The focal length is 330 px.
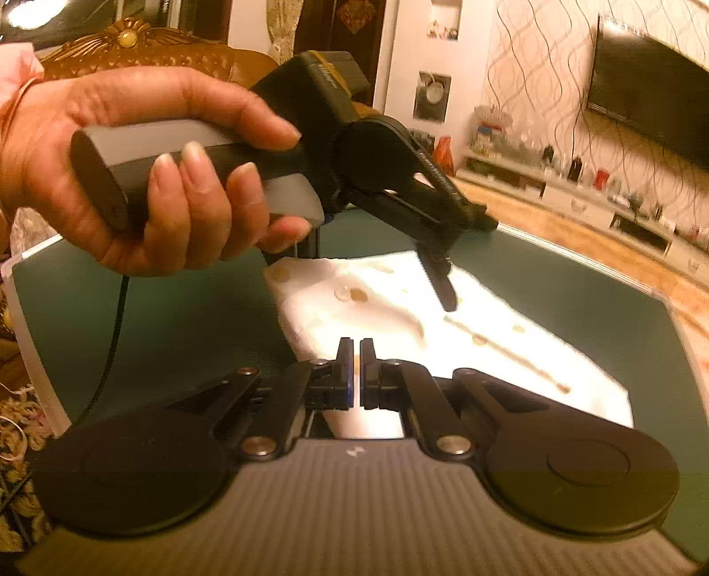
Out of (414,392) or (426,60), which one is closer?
(414,392)

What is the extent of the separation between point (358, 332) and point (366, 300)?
3.5cm

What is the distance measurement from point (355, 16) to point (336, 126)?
347.5 centimetres

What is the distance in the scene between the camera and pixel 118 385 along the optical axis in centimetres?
19.5

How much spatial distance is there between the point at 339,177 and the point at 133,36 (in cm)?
204.2

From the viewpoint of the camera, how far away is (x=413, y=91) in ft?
7.99

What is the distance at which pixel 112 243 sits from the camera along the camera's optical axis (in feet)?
0.40

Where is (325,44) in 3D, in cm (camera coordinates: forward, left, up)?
(291.1, 32.5, 246.6)

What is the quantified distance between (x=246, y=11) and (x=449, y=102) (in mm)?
2020

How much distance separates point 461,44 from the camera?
2.05 meters

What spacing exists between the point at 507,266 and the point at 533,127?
2.33 m

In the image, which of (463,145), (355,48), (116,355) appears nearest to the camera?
(116,355)

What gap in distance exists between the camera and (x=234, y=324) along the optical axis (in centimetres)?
26.8

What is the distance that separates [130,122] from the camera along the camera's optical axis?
0.11 m

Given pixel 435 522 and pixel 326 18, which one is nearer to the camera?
pixel 435 522

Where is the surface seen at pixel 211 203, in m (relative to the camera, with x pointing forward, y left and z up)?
(0.124, 0.059, 0.029)

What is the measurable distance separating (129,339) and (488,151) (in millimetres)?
2438

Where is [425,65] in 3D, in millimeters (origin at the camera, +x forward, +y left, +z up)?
(2281, -568, 1709)

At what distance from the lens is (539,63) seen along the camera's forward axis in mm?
1836

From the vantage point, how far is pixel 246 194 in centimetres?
13.7

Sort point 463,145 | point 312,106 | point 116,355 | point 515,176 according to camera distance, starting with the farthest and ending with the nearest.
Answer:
1. point 463,145
2. point 515,176
3. point 116,355
4. point 312,106

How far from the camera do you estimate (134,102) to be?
0.10 metres

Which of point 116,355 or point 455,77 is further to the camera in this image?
point 455,77
